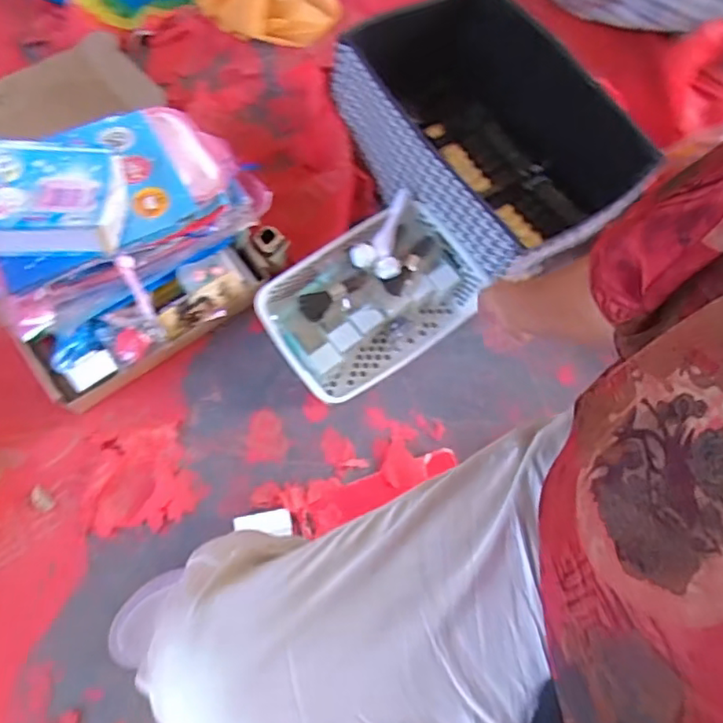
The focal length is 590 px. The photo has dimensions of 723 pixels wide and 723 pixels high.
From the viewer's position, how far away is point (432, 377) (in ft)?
2.866

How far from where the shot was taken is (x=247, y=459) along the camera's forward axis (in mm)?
801

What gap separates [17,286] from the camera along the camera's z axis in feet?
2.044

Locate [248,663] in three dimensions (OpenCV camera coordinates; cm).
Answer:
(-6.0, 15.5, 31.8)

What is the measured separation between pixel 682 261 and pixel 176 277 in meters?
0.644

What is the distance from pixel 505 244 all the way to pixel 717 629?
1.954 feet

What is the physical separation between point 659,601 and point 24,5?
1.219 m

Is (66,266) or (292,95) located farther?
(292,95)

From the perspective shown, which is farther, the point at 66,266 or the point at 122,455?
the point at 122,455

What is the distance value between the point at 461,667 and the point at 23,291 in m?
0.574

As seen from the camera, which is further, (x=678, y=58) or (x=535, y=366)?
(x=678, y=58)

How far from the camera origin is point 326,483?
80.7 centimetres

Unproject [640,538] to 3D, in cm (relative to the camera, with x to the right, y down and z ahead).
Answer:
(11.0, 7.0, 25.6)

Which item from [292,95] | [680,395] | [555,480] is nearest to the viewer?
[680,395]

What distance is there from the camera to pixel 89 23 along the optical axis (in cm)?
93.3

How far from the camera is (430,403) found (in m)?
0.861

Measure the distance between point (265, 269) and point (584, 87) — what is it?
0.643 meters

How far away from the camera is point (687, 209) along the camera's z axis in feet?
0.787

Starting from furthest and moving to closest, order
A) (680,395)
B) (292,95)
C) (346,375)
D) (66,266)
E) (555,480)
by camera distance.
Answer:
(292,95), (346,375), (66,266), (555,480), (680,395)

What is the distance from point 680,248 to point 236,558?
309mm

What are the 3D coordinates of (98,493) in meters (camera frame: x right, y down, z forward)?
(-0.339, 0.167, 0.743)

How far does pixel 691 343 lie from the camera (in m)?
0.246

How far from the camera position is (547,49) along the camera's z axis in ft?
3.137
